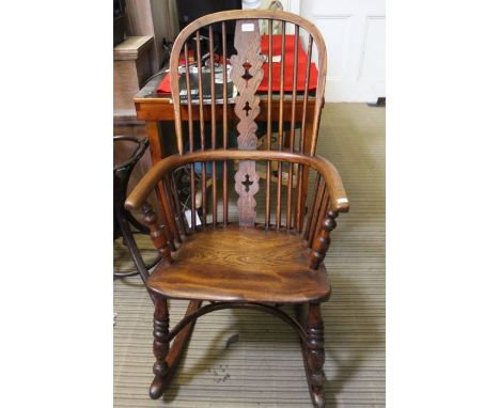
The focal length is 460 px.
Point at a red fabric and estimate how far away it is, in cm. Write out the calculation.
Location: (276, 66)
Opposite edges: (160, 83), (314, 64)
Size in pixels = √((314 − 160)² + (83 − 64)²) = 155 px
Real size ≈ 60.4 cm
Distance = focal length × real size / size in pixels = 460 × 60.4 / 155 = 179.3 cm
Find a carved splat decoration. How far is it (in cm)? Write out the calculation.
Location: (246, 112)
Opposite edges: (246, 225), (248, 20)
Size in pixels = √((248 − 246)² + (225 − 20)²) = 205 px
Real size ≈ 64.8 cm
Distance = focal length × real size / size in pixels = 460 × 64.8 / 205 = 145.4 cm
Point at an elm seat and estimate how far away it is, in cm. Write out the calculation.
Location: (241, 268)
Opposite edges: (156, 268), (325, 270)
Size in pixels = √((325 − 156)² + (270 − 268)²) = 169 px
Real size ≈ 48.4 cm
Distance = focal length × real size / size in pixels = 460 × 48.4 / 169 = 131.7 cm
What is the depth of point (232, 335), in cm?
162.3
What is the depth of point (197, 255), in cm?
137.0
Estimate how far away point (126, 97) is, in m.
1.815
